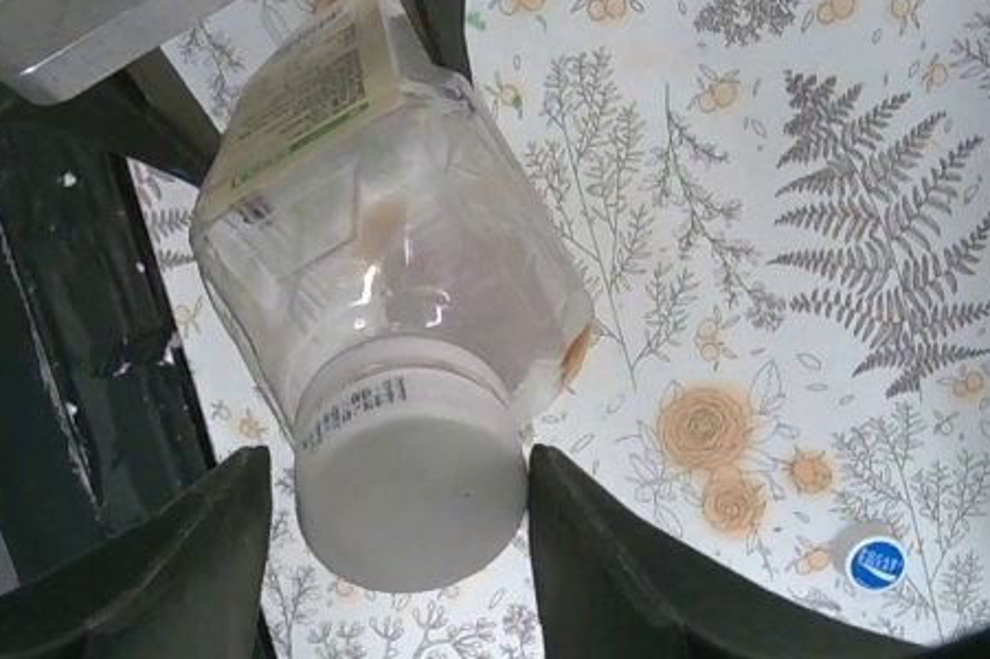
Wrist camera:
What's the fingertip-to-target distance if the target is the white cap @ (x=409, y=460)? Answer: 0.2 centimeters
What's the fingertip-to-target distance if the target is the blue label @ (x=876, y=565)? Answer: 34.6 centimeters
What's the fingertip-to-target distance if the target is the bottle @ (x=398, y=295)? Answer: 4.0 centimeters
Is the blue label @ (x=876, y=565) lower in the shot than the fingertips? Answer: yes
